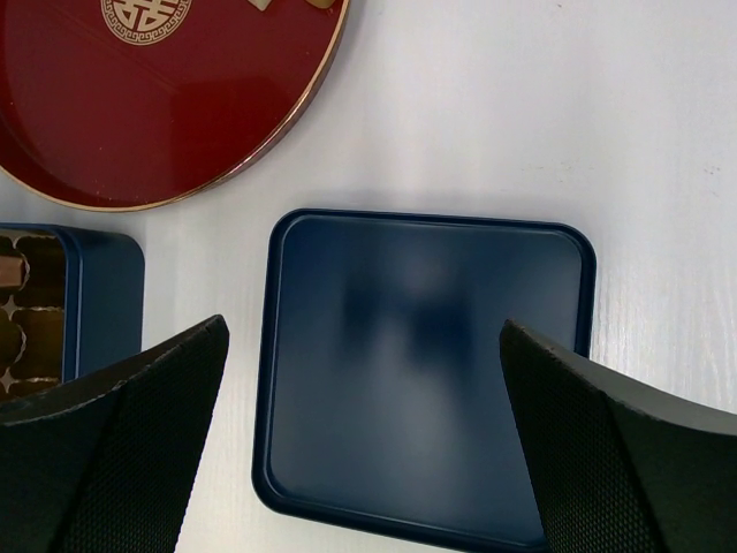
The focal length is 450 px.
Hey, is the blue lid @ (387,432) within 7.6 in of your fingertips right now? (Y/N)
Y

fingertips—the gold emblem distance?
11.2 in

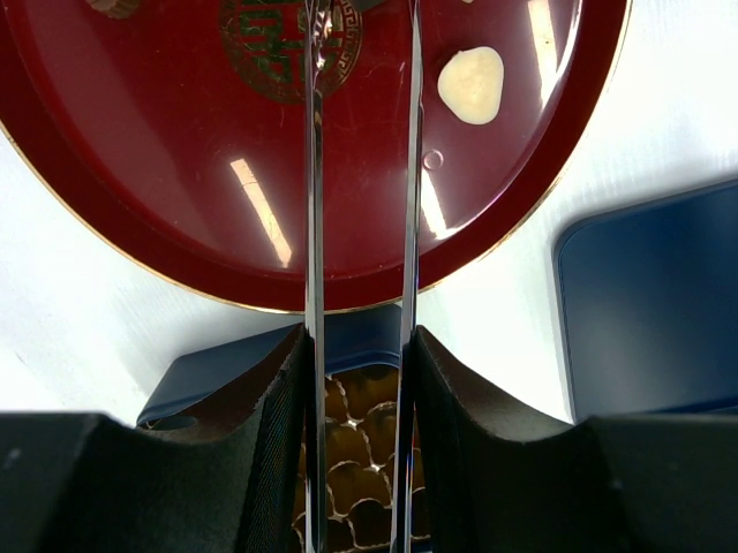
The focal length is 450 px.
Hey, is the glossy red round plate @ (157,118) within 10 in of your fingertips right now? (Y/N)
Y

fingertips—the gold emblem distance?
6.4 in

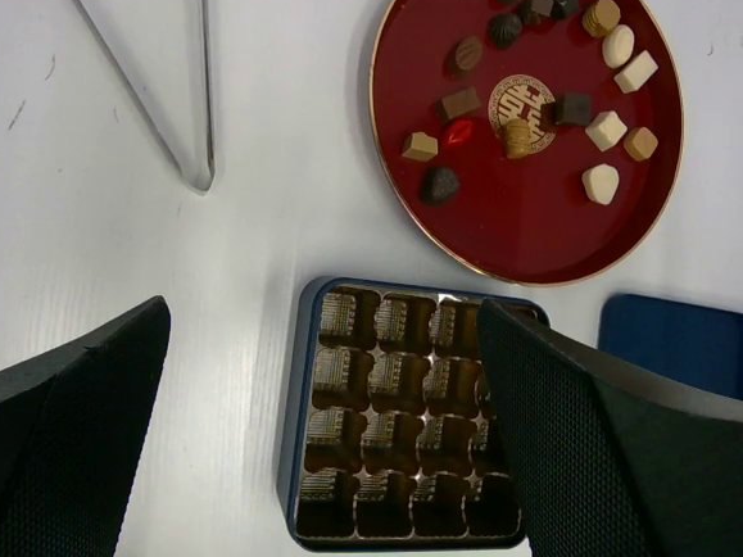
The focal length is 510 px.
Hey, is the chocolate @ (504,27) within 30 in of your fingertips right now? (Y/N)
Y

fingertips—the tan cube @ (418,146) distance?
10.8 in

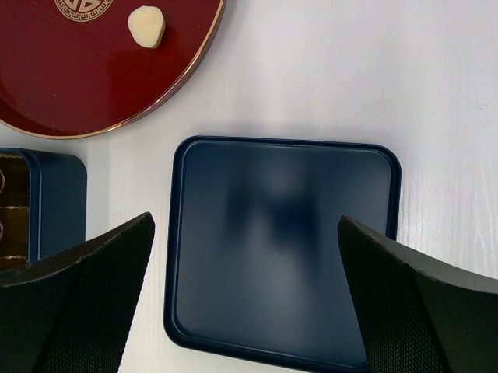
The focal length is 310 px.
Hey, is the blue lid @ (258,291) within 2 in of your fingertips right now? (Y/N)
N

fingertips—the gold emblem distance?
11.1 in

